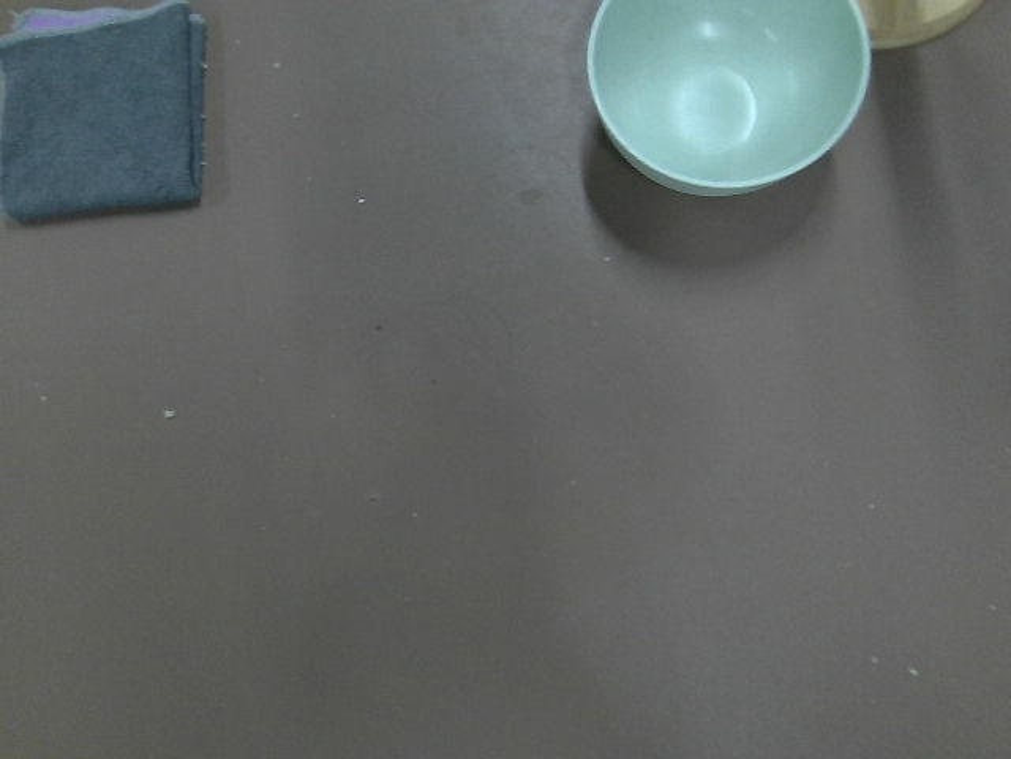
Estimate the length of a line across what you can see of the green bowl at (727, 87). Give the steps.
True span: about 12.8 cm
Edge pixels: (593, 98), (863, 98)
Span in the image = 863 - 593 = 270 px
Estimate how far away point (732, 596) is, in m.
0.374
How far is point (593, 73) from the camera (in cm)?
35.7
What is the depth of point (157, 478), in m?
0.409
